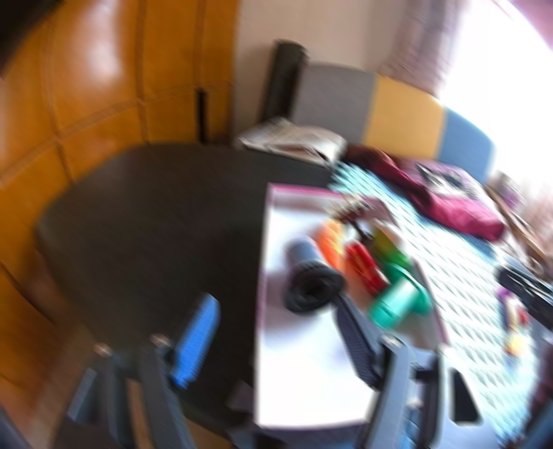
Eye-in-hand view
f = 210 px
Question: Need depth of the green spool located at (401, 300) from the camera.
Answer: 17.4 cm.

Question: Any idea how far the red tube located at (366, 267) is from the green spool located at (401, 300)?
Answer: 5.9 cm.

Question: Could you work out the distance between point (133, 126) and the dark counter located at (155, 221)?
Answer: 64.7 cm.

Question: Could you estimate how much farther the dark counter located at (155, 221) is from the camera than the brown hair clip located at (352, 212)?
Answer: 5.2 cm.

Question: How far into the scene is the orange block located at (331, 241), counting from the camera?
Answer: 22.4 cm.

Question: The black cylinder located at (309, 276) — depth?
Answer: 16.9 cm.

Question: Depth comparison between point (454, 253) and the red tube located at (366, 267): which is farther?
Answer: Point (454, 253).

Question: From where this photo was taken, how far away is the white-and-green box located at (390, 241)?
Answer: 21.7 cm.

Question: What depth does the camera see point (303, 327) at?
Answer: 18.5 cm.

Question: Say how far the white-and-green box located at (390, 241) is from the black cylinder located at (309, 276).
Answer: 11.9 cm.

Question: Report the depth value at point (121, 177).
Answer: 42.0 cm.

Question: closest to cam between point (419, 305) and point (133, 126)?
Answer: Point (419, 305).

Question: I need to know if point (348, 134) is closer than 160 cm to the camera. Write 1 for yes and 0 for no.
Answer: 1

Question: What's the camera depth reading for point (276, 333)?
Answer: 18.0 cm.

